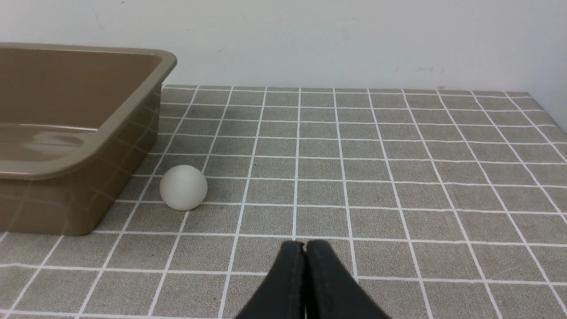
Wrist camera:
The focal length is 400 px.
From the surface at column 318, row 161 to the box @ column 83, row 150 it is 23.2 cm.
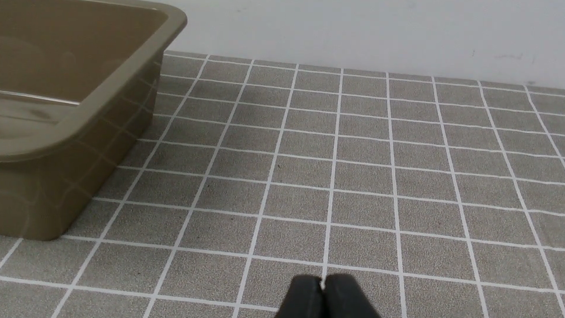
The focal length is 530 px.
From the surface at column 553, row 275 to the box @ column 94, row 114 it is 29.9 cm.
